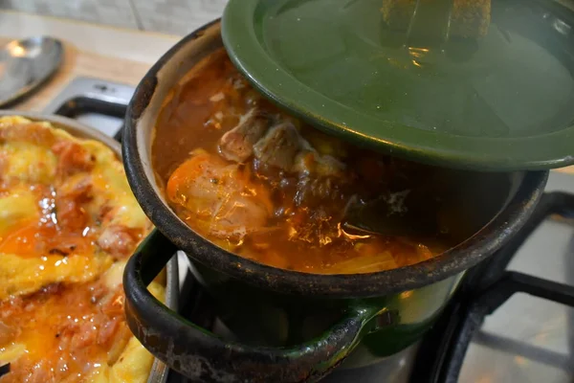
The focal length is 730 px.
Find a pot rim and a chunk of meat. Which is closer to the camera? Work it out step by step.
Pot rim: pixel (295, 278), depth ≈ 31.0 cm
Chunk of meat: pixel (219, 196), depth ≈ 36.5 cm
Depths: 31.0 < 36.5
Closer: pot rim
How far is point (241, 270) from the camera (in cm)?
31.4
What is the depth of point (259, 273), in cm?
31.2
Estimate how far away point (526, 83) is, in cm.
35.9
